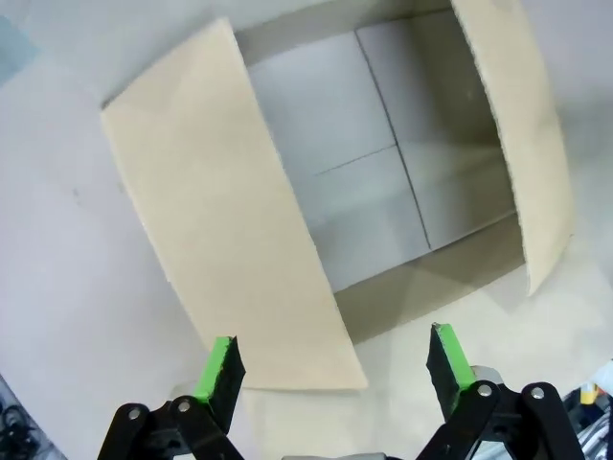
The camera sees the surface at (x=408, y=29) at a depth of 13 inches.
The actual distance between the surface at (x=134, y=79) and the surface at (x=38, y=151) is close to 6 inches.
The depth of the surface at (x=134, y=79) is 9 inches.
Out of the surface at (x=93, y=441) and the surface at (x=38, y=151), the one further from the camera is the surface at (x=93, y=441).
